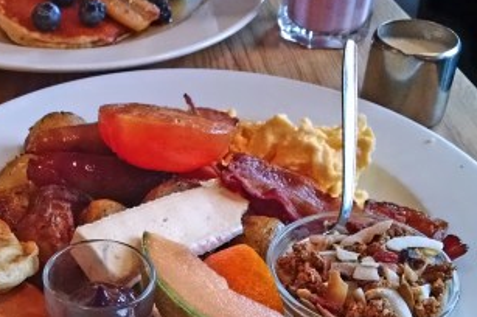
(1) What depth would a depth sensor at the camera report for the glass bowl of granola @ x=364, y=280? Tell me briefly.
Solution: Depth: 18.5 inches.
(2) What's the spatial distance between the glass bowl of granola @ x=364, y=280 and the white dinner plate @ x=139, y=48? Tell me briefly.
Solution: Around 10.4 inches, point to point.
